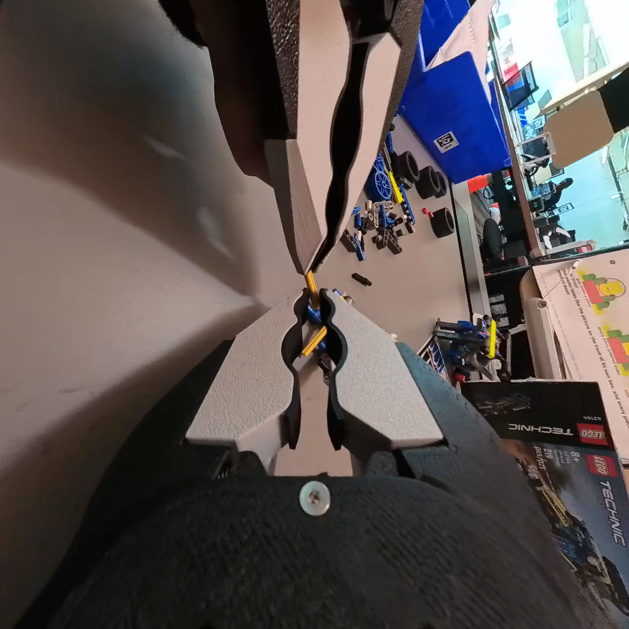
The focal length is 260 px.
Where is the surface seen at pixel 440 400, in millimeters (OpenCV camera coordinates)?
(35, 24, 73)

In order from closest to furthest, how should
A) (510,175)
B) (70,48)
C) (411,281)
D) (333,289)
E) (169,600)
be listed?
1. (169,600)
2. (70,48)
3. (333,289)
4. (411,281)
5. (510,175)

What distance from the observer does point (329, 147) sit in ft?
0.341

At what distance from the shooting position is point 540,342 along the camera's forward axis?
387 mm

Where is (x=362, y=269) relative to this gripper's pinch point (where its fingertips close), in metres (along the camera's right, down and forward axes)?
(0.046, -0.029, 0.103)

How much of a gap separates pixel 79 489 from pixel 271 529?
9.5cm

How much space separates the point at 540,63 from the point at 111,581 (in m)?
6.432

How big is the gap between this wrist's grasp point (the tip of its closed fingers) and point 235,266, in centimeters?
4.9

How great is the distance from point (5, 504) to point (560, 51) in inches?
261.83

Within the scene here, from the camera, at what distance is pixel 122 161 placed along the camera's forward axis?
0.123m

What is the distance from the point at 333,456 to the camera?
18.5 cm

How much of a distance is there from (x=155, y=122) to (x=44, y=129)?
49mm

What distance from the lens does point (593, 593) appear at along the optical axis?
27.3 centimetres

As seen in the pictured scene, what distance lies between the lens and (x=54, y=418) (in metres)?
0.094

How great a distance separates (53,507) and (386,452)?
0.374 feet

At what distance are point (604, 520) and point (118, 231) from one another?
0.484 metres

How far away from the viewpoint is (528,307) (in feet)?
1.344

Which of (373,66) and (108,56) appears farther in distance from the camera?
(108,56)

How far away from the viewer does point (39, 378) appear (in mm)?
93

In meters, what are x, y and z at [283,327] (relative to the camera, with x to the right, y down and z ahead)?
(-0.012, 0.005, 0.101)

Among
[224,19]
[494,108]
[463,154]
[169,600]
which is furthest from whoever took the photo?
[494,108]

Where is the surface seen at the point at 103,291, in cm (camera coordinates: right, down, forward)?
(-8.8, -1.0, 11.0)

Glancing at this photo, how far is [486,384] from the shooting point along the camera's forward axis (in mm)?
358

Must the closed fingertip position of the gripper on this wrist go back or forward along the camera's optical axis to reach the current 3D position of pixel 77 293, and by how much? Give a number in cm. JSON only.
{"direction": "back", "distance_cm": 4.9}

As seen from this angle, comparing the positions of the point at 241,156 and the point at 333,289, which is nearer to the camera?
the point at 241,156

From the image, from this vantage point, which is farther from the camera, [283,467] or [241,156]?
[283,467]

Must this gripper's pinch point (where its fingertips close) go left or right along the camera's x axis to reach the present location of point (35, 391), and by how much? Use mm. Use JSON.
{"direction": "left", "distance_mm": 97}
